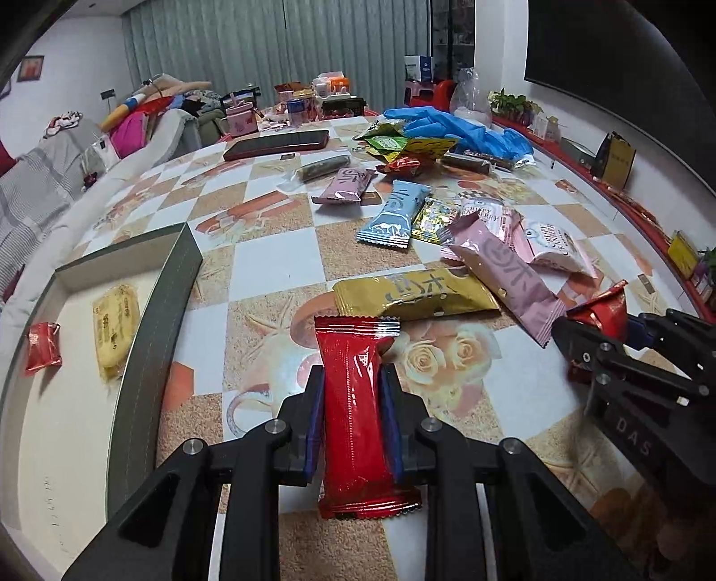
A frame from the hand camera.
When you look at this photo, can you tell me which of the two, pixel column 543, row 109 or pixel column 274, row 472, is positioned farther away from the camera that took it? Tell me briefly. Answer: I think pixel column 543, row 109.
Which is farther out, pixel column 197, row 411 or pixel column 151, row 133? Tell me briefly. Answer: Pixel column 151, row 133 is the farther one.
Please tell me whether pixel column 420, row 530 or pixel column 466, row 355 is farther from the camera. Tell me briefly. Answer: Farther: pixel column 466, row 355
Camera-to-pixel column 325, row 402 range? Give it in inches. Tell me briefly. Answer: Close to 4.1 inches.
